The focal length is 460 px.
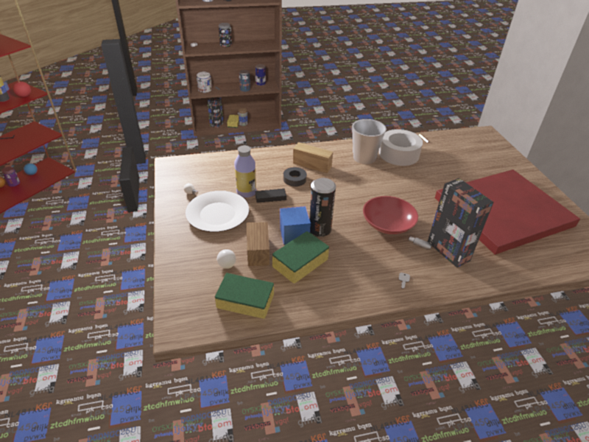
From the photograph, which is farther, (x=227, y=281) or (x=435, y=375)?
(x=435, y=375)

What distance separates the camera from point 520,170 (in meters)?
1.28

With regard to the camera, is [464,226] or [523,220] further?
[523,220]

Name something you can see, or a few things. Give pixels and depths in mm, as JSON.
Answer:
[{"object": "block", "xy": [312, 158], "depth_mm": 1236}, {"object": "box", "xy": [459, 222], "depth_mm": 941}, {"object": "plate", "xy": [216, 211], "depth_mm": 1110}]

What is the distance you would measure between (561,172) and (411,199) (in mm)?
1297

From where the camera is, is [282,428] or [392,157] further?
[282,428]

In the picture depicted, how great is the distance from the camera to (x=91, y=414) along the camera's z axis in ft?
5.36

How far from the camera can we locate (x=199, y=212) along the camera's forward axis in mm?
1101

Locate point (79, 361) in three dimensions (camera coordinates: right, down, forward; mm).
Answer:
(-838, 546, 1790)

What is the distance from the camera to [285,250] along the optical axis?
3.163 feet

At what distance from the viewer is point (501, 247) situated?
1.01 metres

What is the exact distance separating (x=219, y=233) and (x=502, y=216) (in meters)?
0.67

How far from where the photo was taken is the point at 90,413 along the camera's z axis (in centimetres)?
163.5

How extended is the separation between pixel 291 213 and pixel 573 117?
58.60 inches

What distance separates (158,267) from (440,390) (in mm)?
1257

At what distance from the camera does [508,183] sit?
1186 millimetres

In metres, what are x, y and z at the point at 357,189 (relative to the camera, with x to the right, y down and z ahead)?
(0.163, -0.081, 1.195)

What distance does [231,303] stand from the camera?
0.87 m
